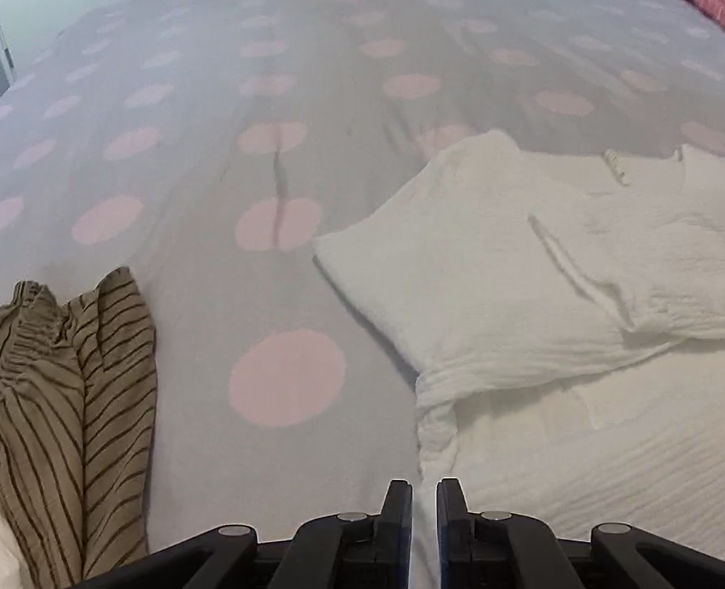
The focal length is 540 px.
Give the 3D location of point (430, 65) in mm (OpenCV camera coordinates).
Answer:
(82, -304, 670)

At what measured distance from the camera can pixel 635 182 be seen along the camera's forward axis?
468 millimetres

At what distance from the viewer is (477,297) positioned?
0.37 meters

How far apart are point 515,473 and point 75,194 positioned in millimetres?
518

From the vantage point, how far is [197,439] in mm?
305

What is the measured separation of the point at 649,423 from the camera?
26.2cm

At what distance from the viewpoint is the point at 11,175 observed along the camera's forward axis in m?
0.60

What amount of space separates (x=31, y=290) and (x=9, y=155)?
1.441ft

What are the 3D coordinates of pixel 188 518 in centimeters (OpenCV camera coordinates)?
(-9.9, 11.9, 27.0)

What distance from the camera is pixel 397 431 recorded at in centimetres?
30.0

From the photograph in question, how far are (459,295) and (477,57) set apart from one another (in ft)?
1.55

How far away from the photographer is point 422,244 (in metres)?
0.41

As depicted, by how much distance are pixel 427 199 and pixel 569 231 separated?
4.72 inches

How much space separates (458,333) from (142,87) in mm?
640

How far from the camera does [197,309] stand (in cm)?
38.0

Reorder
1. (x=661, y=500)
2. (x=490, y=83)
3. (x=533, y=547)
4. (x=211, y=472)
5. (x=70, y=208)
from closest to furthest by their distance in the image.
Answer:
(x=533, y=547)
(x=661, y=500)
(x=211, y=472)
(x=70, y=208)
(x=490, y=83)

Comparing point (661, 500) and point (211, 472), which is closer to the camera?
point (661, 500)

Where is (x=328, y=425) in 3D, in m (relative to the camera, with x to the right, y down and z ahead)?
(-0.020, 0.074, 0.306)

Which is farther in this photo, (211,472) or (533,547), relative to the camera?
(211,472)

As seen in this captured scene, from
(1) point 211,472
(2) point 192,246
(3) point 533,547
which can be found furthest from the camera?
(2) point 192,246

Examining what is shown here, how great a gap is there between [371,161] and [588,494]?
35.7cm

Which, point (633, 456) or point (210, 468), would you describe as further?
point (210, 468)

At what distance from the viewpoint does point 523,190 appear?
45.4 cm
